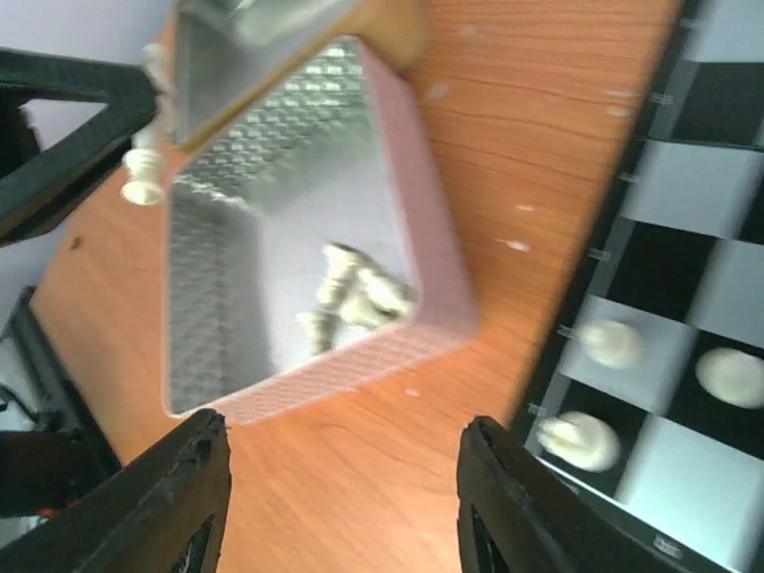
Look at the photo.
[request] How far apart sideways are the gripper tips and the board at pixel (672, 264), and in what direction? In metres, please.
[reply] It comes to 0.113 m right.
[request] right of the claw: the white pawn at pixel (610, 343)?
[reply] Yes.
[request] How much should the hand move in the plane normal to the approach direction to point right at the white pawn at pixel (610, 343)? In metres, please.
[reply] It's 0.091 m right and 0.035 m down in the gripper's frame.
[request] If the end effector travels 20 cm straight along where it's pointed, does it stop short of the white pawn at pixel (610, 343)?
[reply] No.
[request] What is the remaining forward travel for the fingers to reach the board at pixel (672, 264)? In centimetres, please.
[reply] Approx. 8.9 cm.
